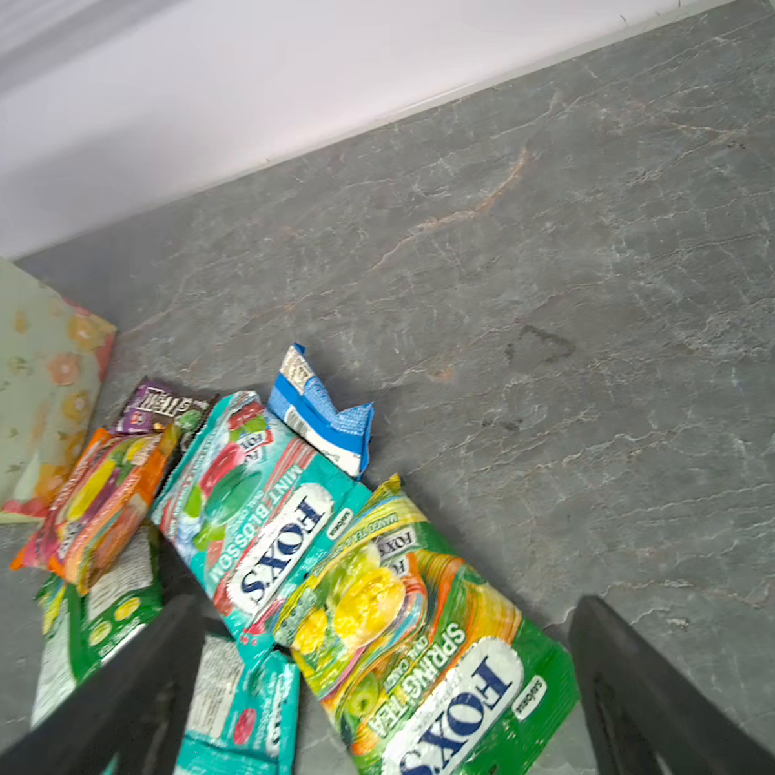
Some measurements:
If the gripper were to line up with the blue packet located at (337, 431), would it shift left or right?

left

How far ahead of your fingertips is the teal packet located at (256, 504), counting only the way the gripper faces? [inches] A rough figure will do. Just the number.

8

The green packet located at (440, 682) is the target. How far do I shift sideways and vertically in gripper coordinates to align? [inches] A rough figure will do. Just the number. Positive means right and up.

[1, -6]

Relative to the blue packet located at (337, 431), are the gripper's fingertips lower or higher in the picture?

lower

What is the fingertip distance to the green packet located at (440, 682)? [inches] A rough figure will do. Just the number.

7

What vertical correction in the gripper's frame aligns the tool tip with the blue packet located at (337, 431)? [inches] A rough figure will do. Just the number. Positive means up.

-4

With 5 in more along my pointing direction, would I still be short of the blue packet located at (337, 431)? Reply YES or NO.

YES

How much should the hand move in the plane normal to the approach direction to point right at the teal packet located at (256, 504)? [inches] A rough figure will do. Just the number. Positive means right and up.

[-4, -6]

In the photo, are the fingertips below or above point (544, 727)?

above

